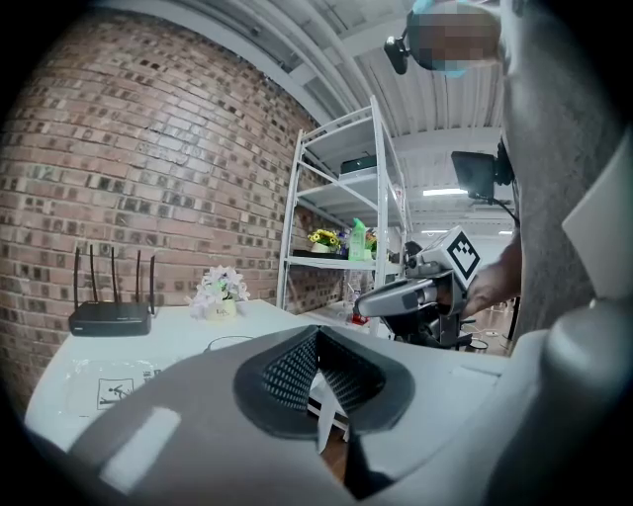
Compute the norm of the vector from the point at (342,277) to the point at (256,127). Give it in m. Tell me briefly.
~1.534 meters
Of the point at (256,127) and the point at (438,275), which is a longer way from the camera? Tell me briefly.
It's the point at (256,127).
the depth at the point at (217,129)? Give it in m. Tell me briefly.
0.557 meters, roughly.
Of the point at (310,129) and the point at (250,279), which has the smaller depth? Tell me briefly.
Should be the point at (250,279).
